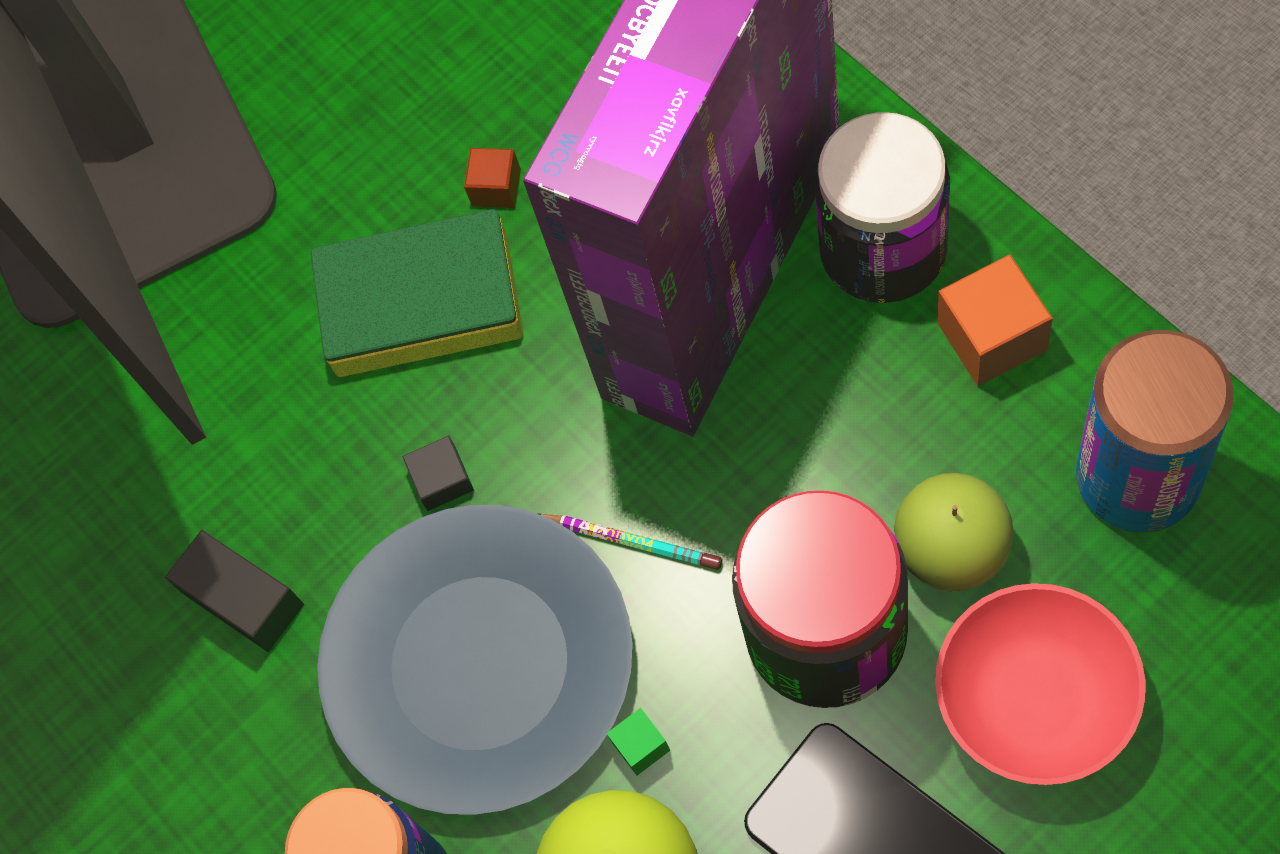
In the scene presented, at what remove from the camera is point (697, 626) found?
1.093m

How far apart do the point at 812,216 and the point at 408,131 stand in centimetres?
25.3

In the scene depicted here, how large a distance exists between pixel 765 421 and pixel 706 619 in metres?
0.118

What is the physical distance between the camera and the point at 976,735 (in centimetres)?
103.9

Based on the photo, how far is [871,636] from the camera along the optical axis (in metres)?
0.981

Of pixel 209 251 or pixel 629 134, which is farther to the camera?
pixel 209 251

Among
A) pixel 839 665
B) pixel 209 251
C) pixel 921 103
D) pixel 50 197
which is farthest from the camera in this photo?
pixel 921 103

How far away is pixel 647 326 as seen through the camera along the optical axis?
1010mm

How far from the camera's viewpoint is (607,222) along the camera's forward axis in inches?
35.98

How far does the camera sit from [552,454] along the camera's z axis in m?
1.141

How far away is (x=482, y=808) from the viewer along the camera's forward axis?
1.052 meters

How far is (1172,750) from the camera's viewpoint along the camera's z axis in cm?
103.8

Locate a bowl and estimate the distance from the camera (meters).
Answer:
(1040, 684), 1.055 meters

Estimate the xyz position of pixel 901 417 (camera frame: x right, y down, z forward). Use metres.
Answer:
(0.144, -0.005, 1.124)

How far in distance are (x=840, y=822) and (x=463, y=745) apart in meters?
0.203

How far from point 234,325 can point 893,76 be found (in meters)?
0.976

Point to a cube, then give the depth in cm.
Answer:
(638,741), 105.1 cm

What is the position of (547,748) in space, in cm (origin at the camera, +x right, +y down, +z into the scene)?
(-4.8, 16.9, 106.7)

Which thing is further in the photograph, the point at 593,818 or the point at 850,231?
the point at 850,231
